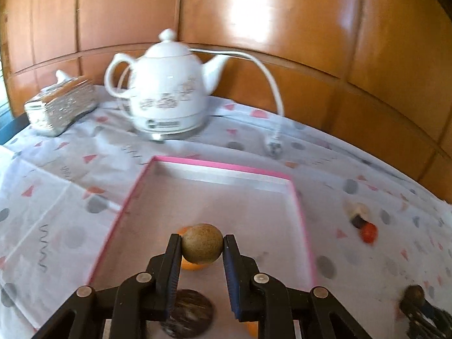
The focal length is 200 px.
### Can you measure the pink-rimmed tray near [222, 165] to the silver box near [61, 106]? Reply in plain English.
The pink-rimmed tray and the silver box sit about 39.0 centimetres from each other.

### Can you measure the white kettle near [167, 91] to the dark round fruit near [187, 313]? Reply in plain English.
The white kettle and the dark round fruit near [187, 313] sit about 29.8 centimetres from each other.

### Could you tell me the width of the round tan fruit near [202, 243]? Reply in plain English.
To fit around the round tan fruit near [202, 243], the fingers should spread 2.4 centimetres.

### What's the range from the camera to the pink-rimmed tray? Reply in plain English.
From where the picture was taken, the pink-rimmed tray is about 25.5 centimetres away.

